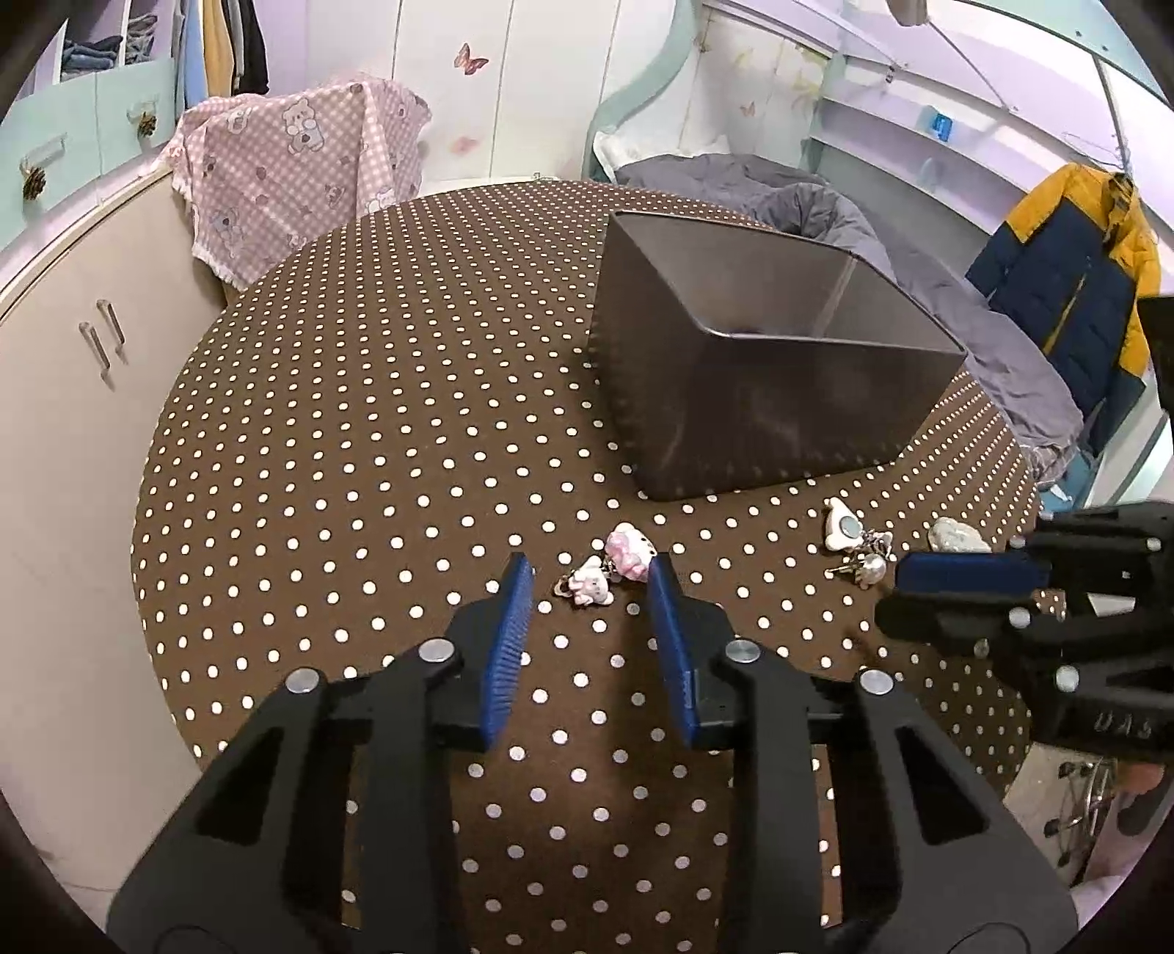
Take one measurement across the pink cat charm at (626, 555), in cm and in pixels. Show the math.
Actual span ≈ 1.5 cm
Edge pixels: (619, 576), (637, 529)
Apparent span = sqrt((637 - 619)^2 + (576 - 529)^2) = 50 px
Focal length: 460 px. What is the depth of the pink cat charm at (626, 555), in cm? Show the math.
Depth = focal length * actual span / apparent span = 460 * 1.5 / 50 = 13.8 cm
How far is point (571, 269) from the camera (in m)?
0.264
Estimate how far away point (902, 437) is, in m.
0.171
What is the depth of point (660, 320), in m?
0.127
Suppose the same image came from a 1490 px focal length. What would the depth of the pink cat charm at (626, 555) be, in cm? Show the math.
Depth = focal length * actual span / apparent span = 1490 * 1.5 / 50 = 44.7 cm
